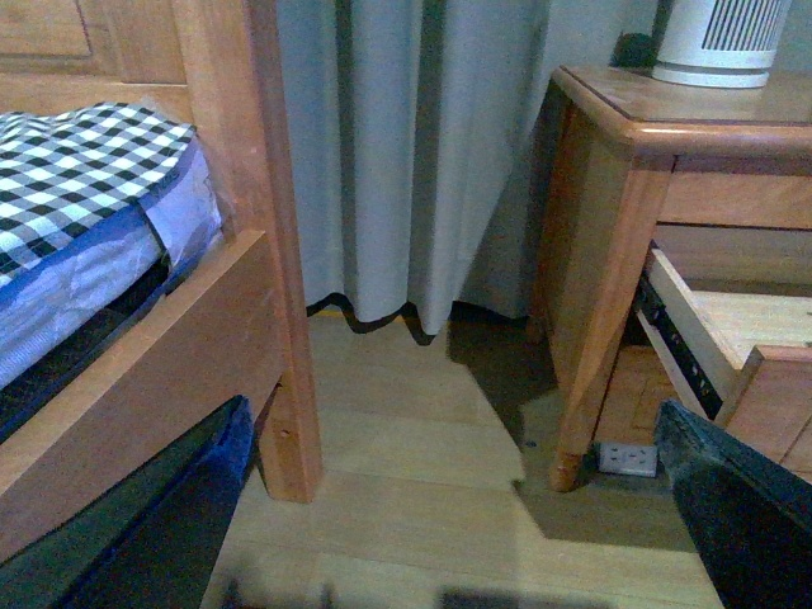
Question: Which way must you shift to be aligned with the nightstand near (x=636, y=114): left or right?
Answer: Right.

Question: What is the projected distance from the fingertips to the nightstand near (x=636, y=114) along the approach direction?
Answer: 37.5 centimetres ahead.

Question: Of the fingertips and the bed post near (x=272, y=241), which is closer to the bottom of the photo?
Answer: The fingertips are closer to the bottom edge than the bed post near (x=272, y=241).

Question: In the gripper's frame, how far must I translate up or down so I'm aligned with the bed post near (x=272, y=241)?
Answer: Move 10.5 centimetres down.

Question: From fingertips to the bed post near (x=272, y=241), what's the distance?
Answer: 38.9 centimetres.

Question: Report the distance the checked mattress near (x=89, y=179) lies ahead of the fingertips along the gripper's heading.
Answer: The checked mattress near (x=89, y=179): 23.7 centimetres.

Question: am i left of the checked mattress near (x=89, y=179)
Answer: no

